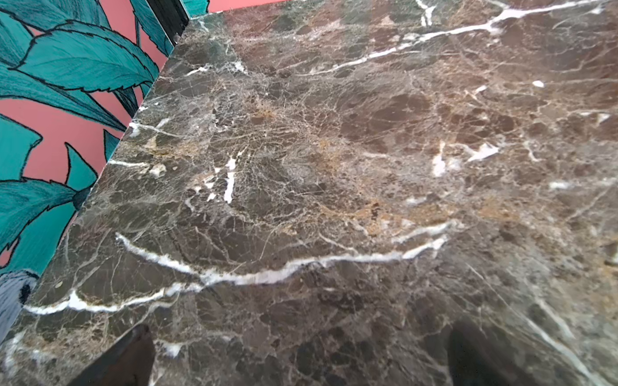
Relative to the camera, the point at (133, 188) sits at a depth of 246 mm.
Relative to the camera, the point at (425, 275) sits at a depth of 168 mm.
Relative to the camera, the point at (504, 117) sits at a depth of 207 mm.
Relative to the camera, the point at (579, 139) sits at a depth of 189 mm.
